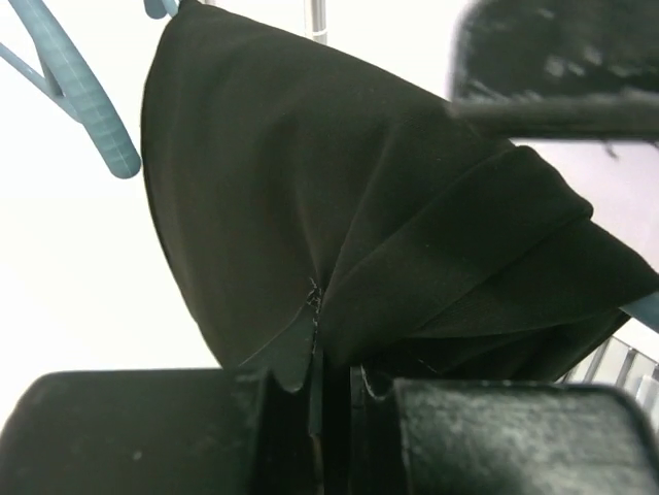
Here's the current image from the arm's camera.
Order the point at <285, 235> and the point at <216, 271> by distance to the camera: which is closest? point at <285, 235>
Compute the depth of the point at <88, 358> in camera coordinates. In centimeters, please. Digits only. 41.8
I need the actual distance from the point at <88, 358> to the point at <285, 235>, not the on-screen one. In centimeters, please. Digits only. 37.7
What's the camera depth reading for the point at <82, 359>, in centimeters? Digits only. 41.8
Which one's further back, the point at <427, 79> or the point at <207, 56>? point at <427, 79>
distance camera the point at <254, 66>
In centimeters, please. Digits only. 16.8
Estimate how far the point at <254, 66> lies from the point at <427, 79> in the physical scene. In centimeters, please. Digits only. 35.0
